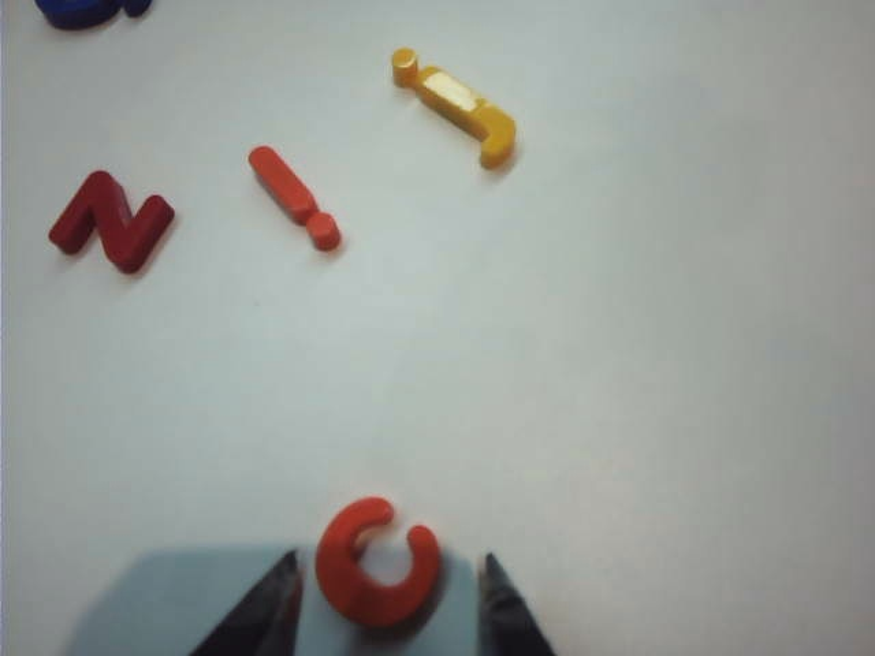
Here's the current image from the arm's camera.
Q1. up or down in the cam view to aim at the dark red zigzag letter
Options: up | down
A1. up

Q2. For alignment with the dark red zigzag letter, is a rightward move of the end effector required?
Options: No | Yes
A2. No

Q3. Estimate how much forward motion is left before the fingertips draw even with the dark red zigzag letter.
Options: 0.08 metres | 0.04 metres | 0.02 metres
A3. 0.08 metres

